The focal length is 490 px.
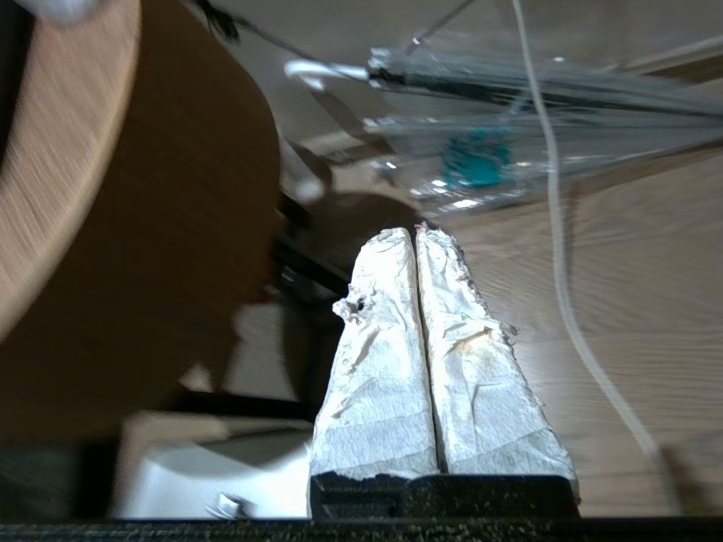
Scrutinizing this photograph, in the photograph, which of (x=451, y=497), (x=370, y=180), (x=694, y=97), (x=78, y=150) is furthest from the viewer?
(x=370, y=180)

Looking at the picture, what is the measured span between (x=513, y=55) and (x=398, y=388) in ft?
2.168

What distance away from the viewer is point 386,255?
10.2 cm

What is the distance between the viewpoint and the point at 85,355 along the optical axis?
0.287 metres

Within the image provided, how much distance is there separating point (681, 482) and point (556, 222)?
14.83 inches

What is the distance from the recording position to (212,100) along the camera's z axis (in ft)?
1.058

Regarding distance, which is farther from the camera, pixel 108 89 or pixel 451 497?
pixel 108 89

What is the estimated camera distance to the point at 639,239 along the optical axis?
663 mm

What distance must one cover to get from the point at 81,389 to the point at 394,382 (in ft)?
0.980

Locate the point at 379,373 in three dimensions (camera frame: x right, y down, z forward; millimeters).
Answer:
(3, 16, 78)

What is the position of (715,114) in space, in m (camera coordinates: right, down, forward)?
(0.465, -0.206, 0.622)

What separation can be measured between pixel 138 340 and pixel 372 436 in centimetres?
28.0

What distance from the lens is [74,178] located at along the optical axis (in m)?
0.259

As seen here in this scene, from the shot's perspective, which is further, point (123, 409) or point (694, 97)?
point (694, 97)

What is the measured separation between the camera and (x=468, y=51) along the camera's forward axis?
25.13 inches

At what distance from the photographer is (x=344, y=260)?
2.890 feet

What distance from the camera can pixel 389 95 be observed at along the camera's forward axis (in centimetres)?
70.2

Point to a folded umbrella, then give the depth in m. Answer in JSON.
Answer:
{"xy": [563, 83], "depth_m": 0.615}
